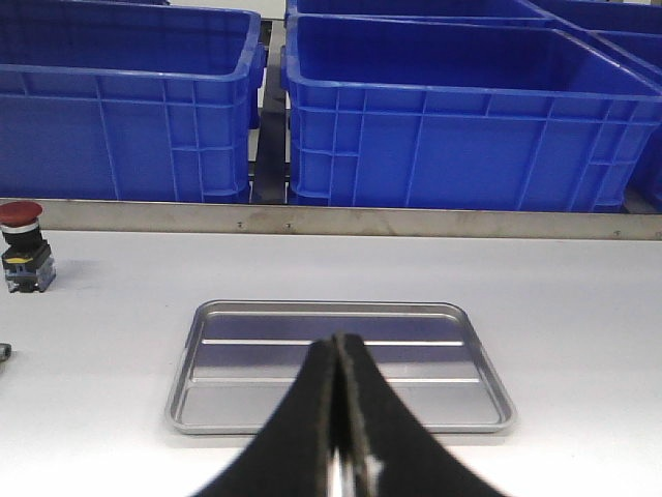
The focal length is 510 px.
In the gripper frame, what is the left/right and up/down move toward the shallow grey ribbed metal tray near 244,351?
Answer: 2.8 inches left, then 6.1 inches down.
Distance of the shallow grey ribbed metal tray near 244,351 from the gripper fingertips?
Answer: Approx. 11.9 inches.
